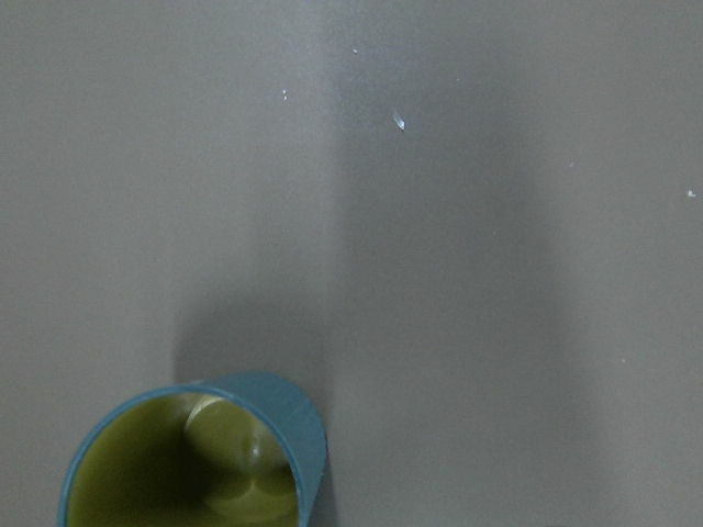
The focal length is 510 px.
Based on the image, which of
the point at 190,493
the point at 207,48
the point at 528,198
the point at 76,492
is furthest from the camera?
the point at 207,48

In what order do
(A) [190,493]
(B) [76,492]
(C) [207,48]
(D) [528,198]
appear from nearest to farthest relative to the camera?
(B) [76,492] → (A) [190,493] → (D) [528,198] → (C) [207,48]

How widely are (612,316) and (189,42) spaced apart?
0.924 feet

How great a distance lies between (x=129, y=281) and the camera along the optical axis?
27.8 centimetres

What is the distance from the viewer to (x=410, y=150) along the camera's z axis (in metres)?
0.28

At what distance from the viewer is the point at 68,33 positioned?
301 millimetres

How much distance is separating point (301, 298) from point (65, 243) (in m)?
0.14

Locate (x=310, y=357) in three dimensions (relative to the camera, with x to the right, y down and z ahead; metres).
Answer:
(-0.023, 0.051, 0.269)

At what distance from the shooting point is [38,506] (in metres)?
0.26

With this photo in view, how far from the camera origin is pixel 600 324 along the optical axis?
26.5cm

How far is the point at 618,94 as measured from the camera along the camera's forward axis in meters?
0.28

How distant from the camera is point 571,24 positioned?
0.29 meters

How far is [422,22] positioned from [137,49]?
6.57 inches

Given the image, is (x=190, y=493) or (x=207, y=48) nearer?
(x=190, y=493)

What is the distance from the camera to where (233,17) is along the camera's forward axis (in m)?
0.30

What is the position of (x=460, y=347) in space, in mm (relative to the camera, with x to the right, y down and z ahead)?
(57, 45, 266)

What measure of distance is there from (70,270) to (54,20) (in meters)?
0.15

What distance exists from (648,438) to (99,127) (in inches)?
13.42

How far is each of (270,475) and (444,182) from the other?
17.9 centimetres

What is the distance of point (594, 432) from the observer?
0.844 ft

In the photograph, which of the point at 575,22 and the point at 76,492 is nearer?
the point at 76,492

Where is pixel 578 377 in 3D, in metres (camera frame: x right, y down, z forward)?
(0.116, 0.059, 0.262)

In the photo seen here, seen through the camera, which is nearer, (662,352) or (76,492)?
(76,492)
